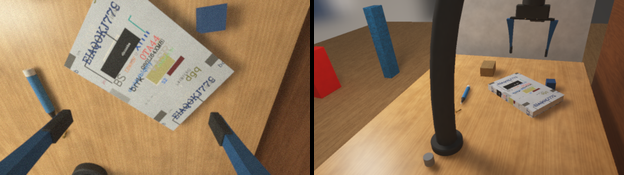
**Question:** What's the camera depth reading for the bolt at [64, 135] in m?
**Answer:** 0.333 metres

**Question:** Can you tell how far the spot at pixel [307, 62] is from the camera in m?
**Answer:** 0.279 metres

**Question:** Is the book at [145, 59] more than 0.6 metres from where the picture was taken? Yes or no?
**Answer:** No

**Question:** Checking: how far is the bolt at [64, 135] from the book at [145, 59] in m?
**Answer:** 0.263 metres

**Question:** Can you tell how far the marker at [40, 91] is from the camera in m?
**Answer:** 0.274 metres

**Question:** Depth reading at the spot at pixel [71, 159] in m?
**Answer:** 0.377 metres

**Question:** depth from camera for the cube at [211, 18]
Give it in m.
**Answer:** 0.196 metres

